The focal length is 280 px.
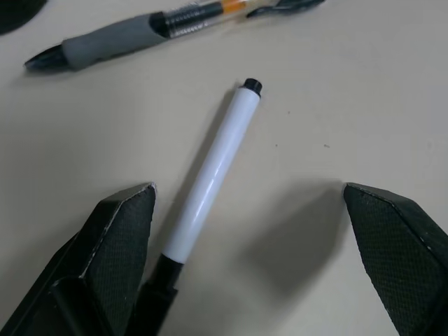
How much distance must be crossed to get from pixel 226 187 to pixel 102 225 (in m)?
0.05

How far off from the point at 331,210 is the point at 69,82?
0.376 feet

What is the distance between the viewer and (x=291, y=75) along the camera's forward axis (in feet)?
0.37

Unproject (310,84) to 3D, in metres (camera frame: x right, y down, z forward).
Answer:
(0.034, -0.034, 0.111)

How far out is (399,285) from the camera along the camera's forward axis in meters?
0.07

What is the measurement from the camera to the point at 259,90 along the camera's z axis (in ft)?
0.35

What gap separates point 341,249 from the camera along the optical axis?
100 mm

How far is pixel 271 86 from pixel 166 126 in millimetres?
44

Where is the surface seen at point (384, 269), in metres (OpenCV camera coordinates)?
(0.044, 0.028, 0.076)

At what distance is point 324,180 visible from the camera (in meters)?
0.10

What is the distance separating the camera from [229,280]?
97mm

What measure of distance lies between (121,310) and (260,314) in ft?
0.16

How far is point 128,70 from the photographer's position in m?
0.11

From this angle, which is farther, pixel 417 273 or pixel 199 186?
pixel 199 186

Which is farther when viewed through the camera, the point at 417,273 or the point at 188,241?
the point at 188,241

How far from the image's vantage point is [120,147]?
105mm

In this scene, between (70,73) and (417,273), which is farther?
(70,73)

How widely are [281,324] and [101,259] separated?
0.220ft

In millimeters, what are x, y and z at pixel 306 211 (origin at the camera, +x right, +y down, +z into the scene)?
(30, 16, 103)

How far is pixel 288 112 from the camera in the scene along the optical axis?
109 millimetres

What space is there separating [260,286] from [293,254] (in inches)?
0.66
